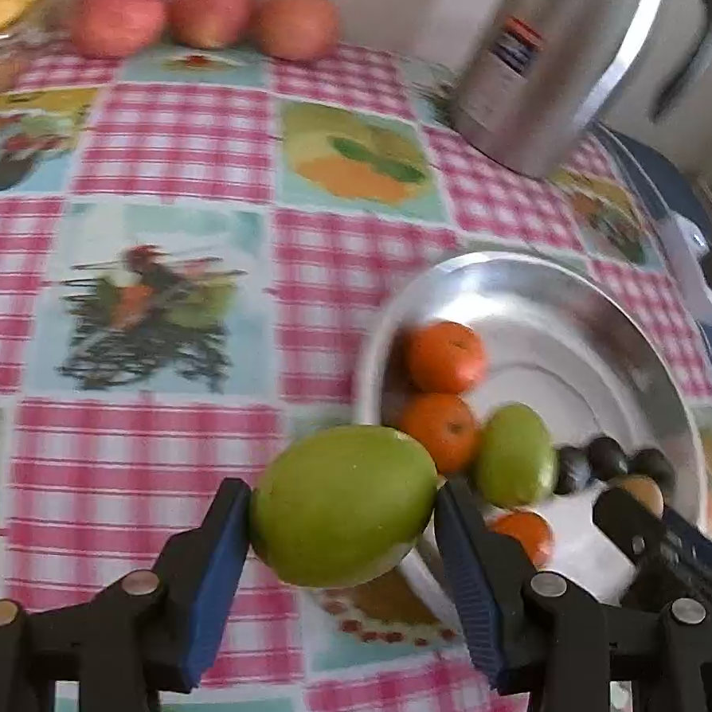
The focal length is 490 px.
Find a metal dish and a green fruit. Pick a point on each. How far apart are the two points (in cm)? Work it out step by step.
Metal dish: at (565, 352), depth ~ 29.3 cm
Green fruit: at (339, 506), depth ~ 10.5 cm
Offset in the image plane ~ 15.2 cm
Depth offset = 29.3 - 10.5 = 18.8 cm
Total distance = sqrt(offset in the image plane**2 + depth offset**2) = sqrt(15.2**2 + 18.8**2) = 24.2 cm
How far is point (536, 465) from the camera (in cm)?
20.8
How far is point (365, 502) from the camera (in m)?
0.11
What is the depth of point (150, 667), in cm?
6.3
